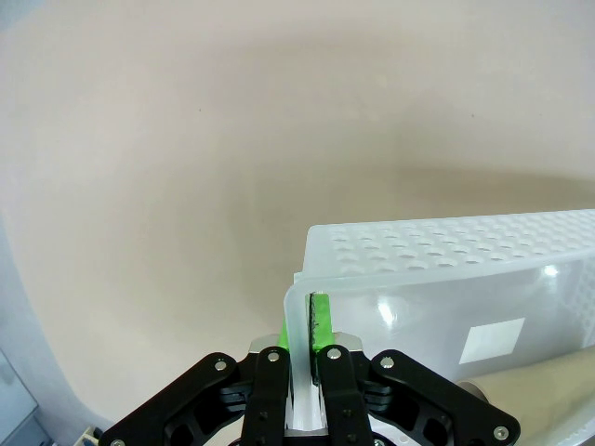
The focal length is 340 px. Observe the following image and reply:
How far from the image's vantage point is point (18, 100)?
0.258m

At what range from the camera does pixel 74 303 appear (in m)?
0.336

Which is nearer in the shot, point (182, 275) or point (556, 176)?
point (556, 176)

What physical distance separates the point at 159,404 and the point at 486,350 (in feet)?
0.743

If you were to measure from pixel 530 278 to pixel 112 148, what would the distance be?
33.5 cm

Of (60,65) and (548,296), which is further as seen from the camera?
(60,65)

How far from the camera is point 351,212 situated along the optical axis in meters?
0.227

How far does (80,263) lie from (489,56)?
408 millimetres

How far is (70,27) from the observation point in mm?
218

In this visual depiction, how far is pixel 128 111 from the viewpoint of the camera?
23.5cm

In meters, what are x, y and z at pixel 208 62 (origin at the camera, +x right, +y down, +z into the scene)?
(-0.061, -0.115, 0.210)

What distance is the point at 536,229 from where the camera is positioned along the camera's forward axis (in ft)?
0.425

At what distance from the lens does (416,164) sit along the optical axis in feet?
0.678

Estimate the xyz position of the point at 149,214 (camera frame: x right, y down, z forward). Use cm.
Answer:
(-12.3, -1.1, 26.4)

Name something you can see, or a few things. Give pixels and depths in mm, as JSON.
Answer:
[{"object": "basket wall", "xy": [445, 252], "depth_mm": 119}]

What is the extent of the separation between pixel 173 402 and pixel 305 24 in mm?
214

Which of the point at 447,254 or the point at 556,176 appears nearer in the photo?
the point at 447,254

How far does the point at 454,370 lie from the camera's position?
8.47 inches
